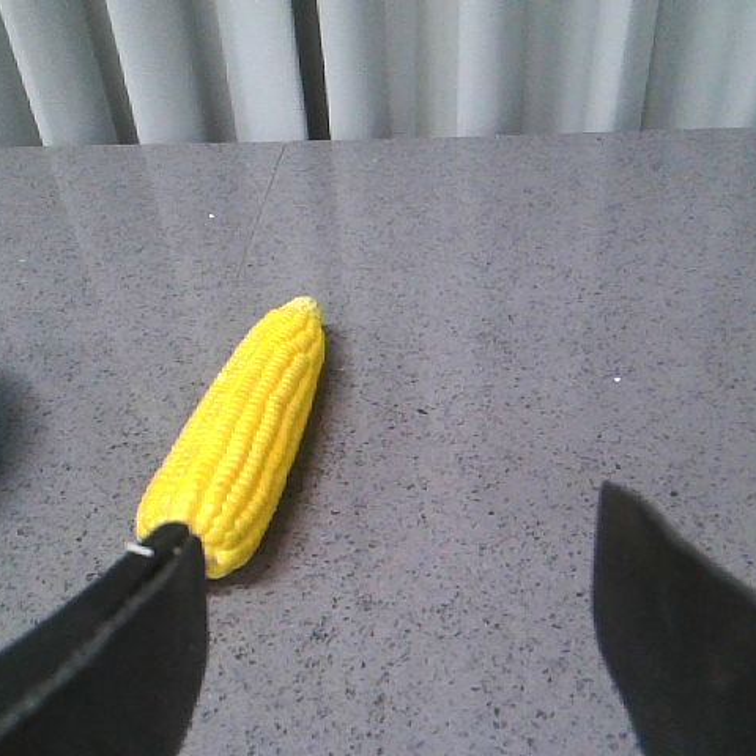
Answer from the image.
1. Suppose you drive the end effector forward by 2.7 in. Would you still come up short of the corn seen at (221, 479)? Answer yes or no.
yes
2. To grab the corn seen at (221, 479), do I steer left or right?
left
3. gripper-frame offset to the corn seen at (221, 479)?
left 2.8 in / down 3.2 in / forward 6.7 in
